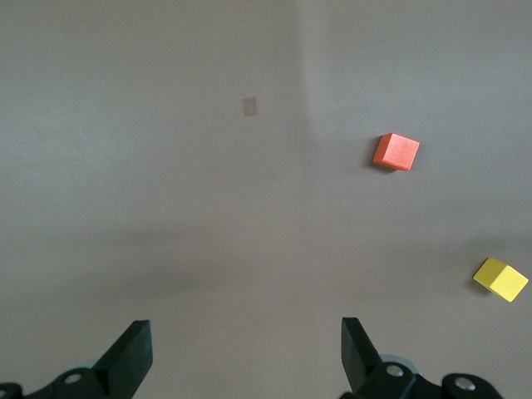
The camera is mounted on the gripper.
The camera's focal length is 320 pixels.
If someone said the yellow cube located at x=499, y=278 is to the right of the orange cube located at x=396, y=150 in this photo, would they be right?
Yes.
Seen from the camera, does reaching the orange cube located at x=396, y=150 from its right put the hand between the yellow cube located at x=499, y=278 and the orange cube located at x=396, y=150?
Yes.
